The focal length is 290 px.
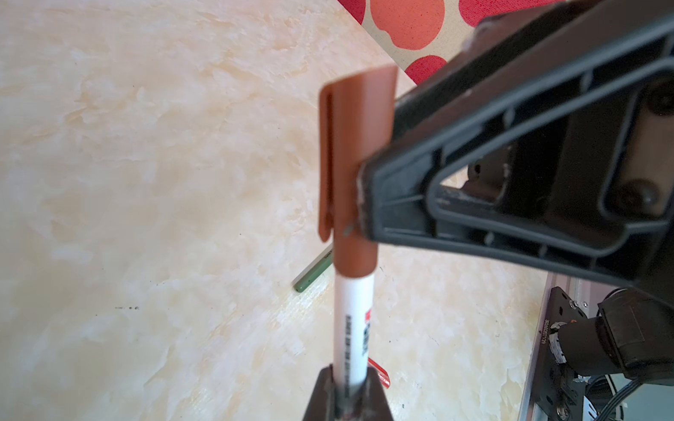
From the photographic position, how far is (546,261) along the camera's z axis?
0.07 meters

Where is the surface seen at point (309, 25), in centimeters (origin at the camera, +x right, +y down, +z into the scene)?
(-4.8, -31.6, 53.2)

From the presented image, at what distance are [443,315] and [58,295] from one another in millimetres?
358

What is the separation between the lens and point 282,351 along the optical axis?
251 mm

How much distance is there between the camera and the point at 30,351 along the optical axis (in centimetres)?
19.1

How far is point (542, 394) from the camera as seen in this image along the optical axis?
13.23 inches

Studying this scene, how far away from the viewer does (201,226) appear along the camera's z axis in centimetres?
27.4

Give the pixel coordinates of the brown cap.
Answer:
(354, 165)

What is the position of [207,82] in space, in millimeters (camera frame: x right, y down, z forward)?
(-159, -148, 365)

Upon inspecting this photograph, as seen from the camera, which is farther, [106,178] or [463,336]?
[463,336]

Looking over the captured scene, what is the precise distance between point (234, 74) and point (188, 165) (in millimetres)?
156

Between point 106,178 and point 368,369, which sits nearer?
point 368,369

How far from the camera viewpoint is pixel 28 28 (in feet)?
0.98

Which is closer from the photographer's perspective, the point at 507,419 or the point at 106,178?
the point at 106,178

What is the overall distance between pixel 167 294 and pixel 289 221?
0.423 ft

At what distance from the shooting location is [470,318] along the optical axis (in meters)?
0.36

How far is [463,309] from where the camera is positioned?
0.36 meters

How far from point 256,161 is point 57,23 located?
242mm

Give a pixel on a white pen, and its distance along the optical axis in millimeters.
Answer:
(352, 321), 74 millimeters
